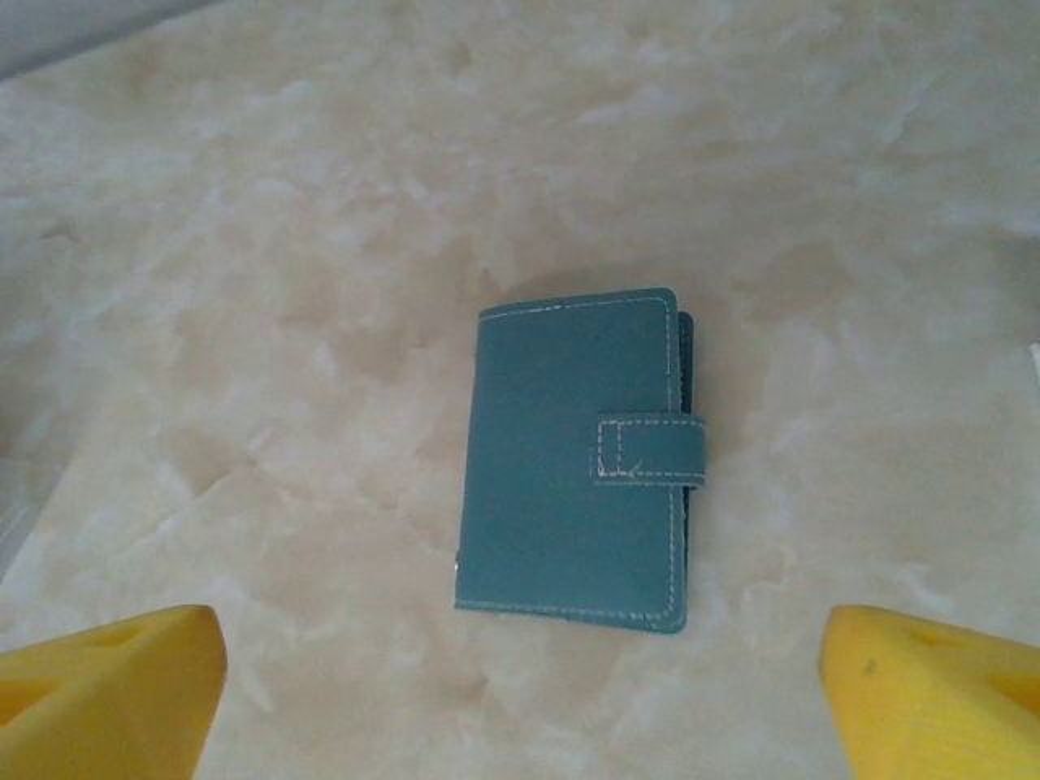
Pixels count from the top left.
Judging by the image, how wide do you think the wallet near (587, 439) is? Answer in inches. 3.1 in or so.
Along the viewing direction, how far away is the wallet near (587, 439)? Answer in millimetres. About 204 mm.
